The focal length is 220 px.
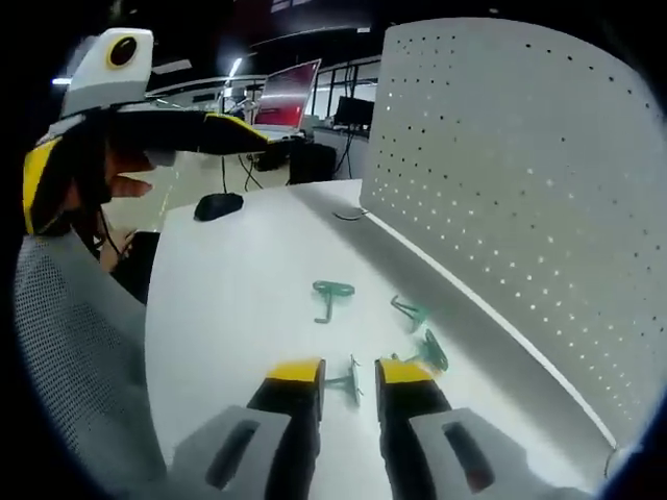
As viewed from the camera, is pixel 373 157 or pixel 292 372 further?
pixel 373 157

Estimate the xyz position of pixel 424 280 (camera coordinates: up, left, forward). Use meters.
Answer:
(-0.033, -0.104, 0.279)

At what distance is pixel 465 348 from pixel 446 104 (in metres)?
0.290

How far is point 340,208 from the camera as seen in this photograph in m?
0.427

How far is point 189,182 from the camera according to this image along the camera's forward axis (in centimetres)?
253.9

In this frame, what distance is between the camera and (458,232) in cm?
25.8

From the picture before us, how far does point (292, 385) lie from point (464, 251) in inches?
10.10

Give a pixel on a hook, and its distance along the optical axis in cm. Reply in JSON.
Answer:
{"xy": [346, 381], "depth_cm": 16.1}

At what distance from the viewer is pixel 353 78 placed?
3631 mm

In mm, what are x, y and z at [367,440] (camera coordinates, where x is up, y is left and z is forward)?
(-136, -15, 120)

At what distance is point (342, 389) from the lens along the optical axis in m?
0.155

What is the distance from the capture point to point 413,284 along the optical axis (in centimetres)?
26.9

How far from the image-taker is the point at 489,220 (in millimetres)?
215

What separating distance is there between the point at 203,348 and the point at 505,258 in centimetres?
33.0

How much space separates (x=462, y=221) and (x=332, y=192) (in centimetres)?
32.6

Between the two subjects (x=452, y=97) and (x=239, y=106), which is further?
(x=239, y=106)

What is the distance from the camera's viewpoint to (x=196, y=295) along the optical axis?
0.677ft

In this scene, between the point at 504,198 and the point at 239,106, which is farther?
the point at 239,106
